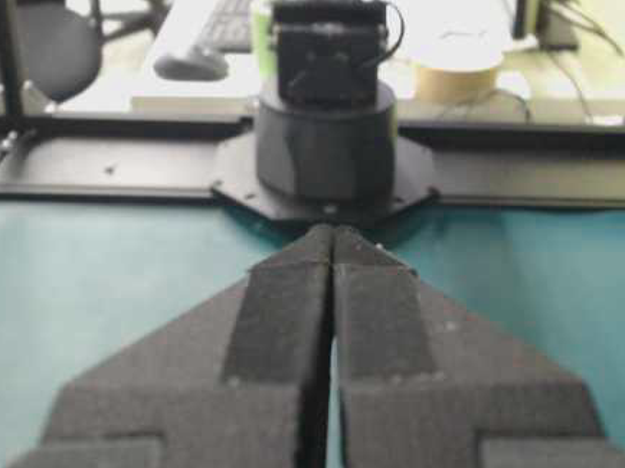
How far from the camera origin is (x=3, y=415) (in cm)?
43.1

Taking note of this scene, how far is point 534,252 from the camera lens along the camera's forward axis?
56.2cm

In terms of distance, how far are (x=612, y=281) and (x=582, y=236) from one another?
0.054 meters

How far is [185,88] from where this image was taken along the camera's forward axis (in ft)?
3.037

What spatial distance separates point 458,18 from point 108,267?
709 millimetres

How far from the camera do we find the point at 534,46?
108.5cm

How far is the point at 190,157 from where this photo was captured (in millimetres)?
683

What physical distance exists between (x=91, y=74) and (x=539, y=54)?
0.931 metres

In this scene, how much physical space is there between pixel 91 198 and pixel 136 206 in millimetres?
31

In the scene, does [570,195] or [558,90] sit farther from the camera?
[558,90]

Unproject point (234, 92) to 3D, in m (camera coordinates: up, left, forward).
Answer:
(0.137, 0.076, 0.915)

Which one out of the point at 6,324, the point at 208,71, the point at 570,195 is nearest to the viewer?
the point at 6,324

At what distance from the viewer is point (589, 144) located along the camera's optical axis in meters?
0.705

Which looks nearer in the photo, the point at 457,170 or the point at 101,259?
the point at 101,259

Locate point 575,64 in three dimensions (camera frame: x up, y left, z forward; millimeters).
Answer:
(193, -298, 1053)

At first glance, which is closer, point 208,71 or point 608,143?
point 608,143

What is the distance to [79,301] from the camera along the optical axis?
1.682 ft

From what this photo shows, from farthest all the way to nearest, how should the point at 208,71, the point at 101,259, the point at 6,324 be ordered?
the point at 208,71
the point at 101,259
the point at 6,324

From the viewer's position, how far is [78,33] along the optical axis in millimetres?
1748

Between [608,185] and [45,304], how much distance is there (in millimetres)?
383

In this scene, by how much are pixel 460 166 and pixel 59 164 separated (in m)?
0.285

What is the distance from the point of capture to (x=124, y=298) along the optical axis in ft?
1.691

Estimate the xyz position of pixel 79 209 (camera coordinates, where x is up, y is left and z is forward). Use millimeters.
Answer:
(16, 149, 607)
